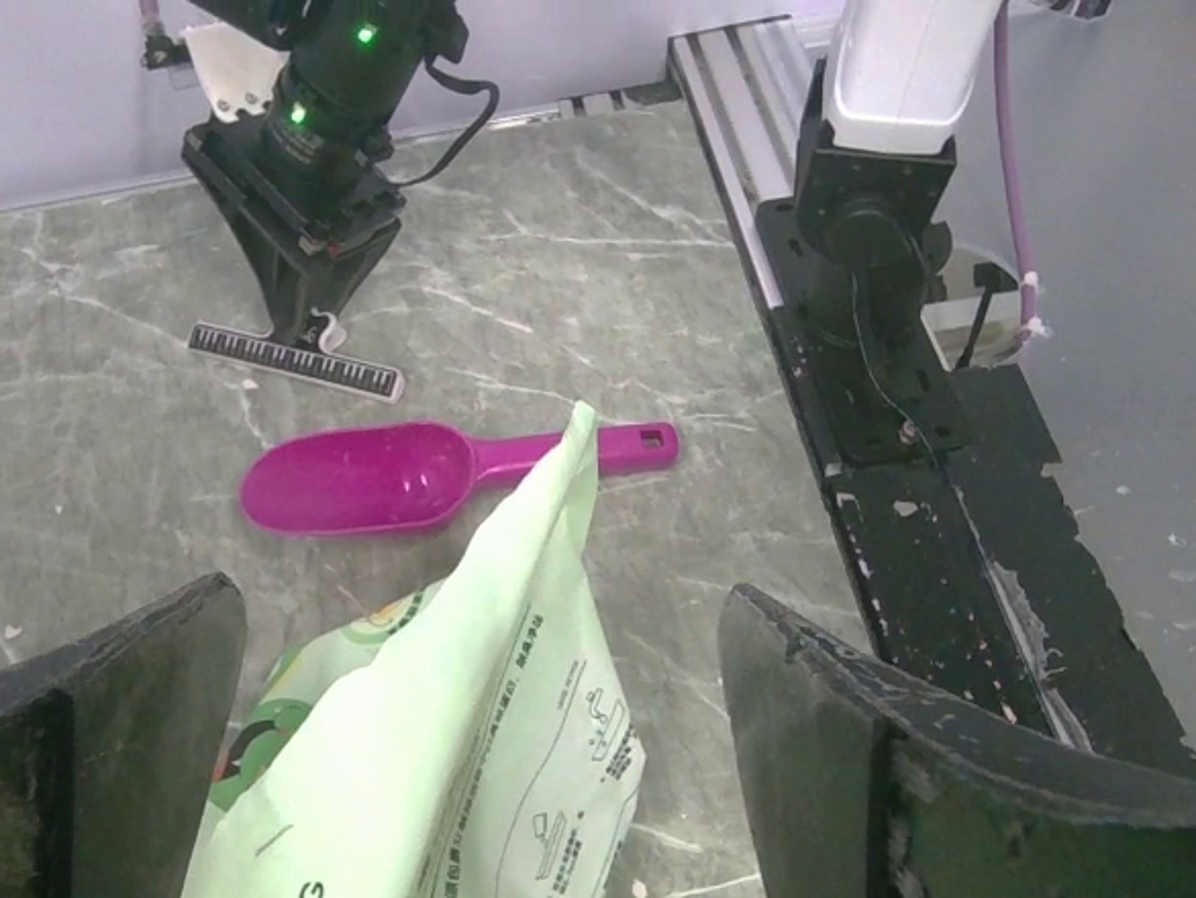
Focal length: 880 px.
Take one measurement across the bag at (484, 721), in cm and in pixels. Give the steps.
True size ≈ 14.8 cm
Opposite edges: (278, 664), (642, 766)
Size in pixels = √((642 − 278)² + (766 − 664)²) = 378 px
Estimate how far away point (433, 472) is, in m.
0.48
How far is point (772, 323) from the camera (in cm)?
53.5
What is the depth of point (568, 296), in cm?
56.1
